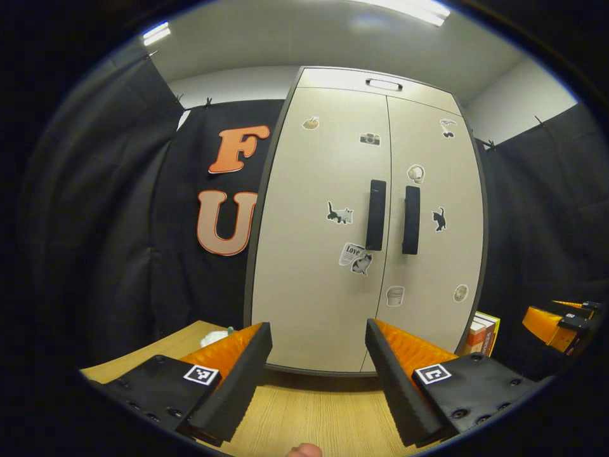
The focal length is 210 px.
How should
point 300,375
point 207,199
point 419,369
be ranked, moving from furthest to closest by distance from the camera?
1. point 207,199
2. point 300,375
3. point 419,369

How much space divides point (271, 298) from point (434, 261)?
345 millimetres

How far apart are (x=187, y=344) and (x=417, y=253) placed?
81.2cm

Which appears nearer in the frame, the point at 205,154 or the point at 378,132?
the point at 378,132

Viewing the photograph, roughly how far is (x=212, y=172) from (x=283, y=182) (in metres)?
0.672

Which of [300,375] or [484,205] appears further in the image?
[300,375]

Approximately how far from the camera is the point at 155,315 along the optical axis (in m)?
0.727

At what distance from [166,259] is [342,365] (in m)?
0.895

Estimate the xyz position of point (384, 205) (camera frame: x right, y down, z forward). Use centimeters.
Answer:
(14.2, -4.6, 34.0)

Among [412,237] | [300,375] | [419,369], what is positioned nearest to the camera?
[419,369]

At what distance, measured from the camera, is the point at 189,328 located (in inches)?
27.12

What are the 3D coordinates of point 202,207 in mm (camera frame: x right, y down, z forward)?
(-485, -115, 867)

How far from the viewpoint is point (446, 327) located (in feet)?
1.094

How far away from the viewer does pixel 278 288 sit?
1.251ft

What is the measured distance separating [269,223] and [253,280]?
0.136 meters

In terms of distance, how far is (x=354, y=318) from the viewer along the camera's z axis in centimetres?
36.5

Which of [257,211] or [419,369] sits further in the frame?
[257,211]

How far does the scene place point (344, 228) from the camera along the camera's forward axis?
375mm

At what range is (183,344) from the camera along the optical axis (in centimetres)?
52.9

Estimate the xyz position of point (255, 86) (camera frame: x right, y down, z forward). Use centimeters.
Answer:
(-35.6, -109.6, 102.9)

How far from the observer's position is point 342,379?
1.371 feet

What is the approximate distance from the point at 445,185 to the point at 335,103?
34.7 centimetres

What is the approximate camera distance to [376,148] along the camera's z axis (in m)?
0.388
